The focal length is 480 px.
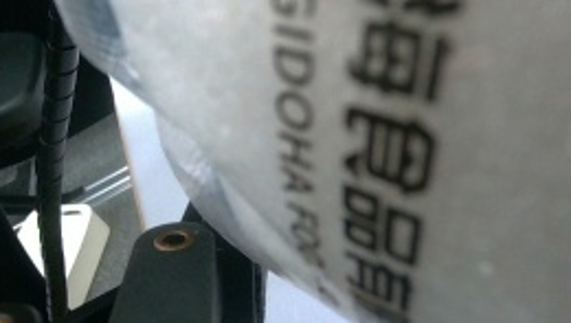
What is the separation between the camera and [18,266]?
0.315 meters

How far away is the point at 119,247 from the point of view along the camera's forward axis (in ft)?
3.707

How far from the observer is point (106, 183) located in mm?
1227

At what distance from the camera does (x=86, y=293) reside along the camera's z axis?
1070 mm

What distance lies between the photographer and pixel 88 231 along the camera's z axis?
109.1 cm

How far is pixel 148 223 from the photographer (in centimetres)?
26.8

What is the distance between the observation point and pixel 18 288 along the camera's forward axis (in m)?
0.324

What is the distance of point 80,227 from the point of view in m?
1.095

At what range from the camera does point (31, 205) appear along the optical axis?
1183 mm
